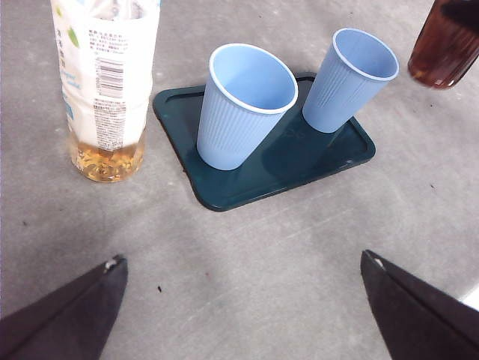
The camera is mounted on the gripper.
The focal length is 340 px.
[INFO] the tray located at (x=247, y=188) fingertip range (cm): 24.5
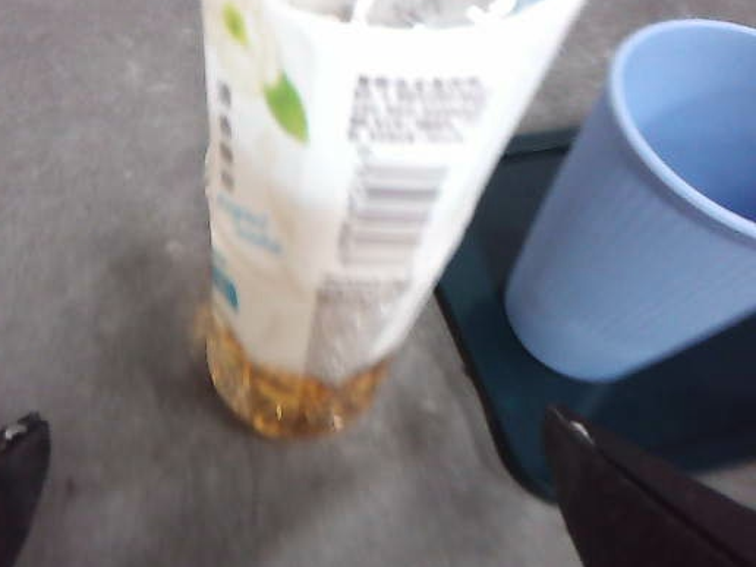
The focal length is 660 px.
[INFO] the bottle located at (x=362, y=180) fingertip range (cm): 4.7
